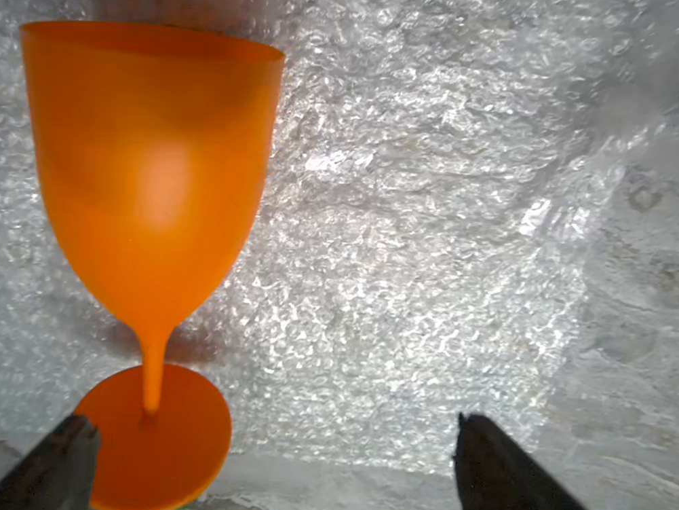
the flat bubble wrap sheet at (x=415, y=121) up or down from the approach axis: up
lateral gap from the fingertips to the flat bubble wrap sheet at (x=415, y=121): right by 5.9 centimetres
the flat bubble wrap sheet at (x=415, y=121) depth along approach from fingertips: 13.0 centimetres
